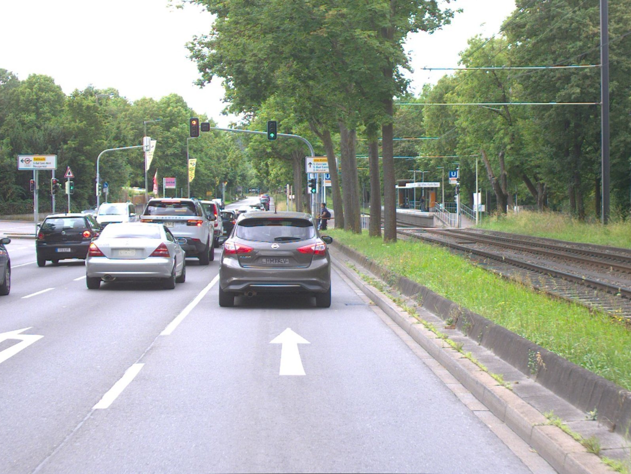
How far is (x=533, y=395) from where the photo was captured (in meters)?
10.5

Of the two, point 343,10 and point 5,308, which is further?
point 343,10

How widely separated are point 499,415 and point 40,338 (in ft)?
24.9

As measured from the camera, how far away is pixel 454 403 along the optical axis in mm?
10984

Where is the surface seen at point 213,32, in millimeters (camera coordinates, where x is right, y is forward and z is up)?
(-2938, 38918, 5828)

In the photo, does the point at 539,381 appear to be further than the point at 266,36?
No

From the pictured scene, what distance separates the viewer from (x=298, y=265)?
2023 cm

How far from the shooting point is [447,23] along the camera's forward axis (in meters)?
38.9

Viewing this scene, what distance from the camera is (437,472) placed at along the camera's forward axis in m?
8.08

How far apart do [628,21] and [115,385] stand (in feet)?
182

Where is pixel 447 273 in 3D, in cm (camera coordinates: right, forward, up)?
(225, 2313, -62)

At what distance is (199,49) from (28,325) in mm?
28270

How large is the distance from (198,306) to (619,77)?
3976 cm

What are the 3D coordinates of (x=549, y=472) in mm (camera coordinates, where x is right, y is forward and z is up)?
(1409, 8139, -1405)

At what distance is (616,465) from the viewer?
7.66 metres

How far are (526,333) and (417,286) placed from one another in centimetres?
849

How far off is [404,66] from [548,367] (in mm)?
28754

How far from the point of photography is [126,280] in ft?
83.9

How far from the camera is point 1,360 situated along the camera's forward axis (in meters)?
13.9

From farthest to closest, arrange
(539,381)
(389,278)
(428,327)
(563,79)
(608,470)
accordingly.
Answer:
(563,79), (389,278), (428,327), (539,381), (608,470)

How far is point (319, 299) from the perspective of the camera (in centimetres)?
2097

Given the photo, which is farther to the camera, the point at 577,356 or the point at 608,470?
the point at 577,356

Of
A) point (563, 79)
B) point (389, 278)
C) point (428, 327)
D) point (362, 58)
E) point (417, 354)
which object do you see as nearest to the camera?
point (417, 354)
